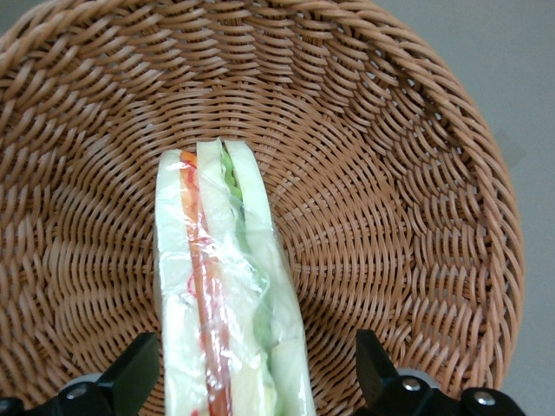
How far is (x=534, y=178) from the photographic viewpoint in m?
0.218

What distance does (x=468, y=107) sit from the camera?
155mm

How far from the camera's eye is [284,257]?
5.72 inches

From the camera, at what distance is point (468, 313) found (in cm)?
17.2

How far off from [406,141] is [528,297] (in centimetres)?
14.1

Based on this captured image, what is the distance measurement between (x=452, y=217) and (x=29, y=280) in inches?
9.45

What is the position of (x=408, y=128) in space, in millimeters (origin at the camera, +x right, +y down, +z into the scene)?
(68, -45, 177)

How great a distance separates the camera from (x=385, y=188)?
0.667 ft

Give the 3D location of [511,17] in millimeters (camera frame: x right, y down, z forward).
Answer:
(147, -124, 213)

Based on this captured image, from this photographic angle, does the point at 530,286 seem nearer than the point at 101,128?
No

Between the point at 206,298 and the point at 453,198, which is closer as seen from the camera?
the point at 206,298

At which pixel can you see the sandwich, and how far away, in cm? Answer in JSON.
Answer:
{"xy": [225, 287], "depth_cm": 12.5}

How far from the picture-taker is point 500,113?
8.49 inches

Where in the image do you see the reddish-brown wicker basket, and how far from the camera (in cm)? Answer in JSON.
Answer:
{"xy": [390, 172], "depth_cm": 20.2}

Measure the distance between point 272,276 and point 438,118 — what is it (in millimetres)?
112

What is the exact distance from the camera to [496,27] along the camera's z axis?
0.700ft

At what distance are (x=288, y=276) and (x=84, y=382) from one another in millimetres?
78

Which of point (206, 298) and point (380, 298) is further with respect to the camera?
point (380, 298)

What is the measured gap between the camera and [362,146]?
0.202m
